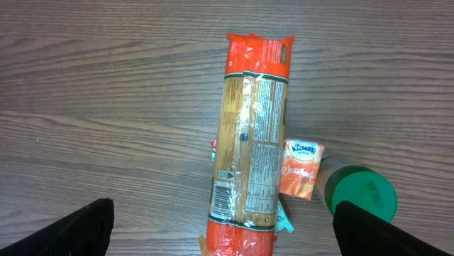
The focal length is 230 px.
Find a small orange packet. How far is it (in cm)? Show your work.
Position in the image: (299, 171)
Edge pixels: (292, 195), (305, 140)
Apparent size = sqrt((305 - 292)**2 + (195 - 140)**2) = 57 px
Actual size ~ 7.4 cm
Depth = focal length * actual size / apparent size = 230 * 7.4 / 57 = 29.9 cm
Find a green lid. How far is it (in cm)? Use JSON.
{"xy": [362, 195], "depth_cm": 23.3}
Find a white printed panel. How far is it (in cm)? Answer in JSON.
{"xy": [226, 193], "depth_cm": 27.7}
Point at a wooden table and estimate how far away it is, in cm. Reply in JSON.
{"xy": [106, 92], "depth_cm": 34.9}
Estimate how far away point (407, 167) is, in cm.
30.4
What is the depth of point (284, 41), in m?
0.282
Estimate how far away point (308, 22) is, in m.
0.309
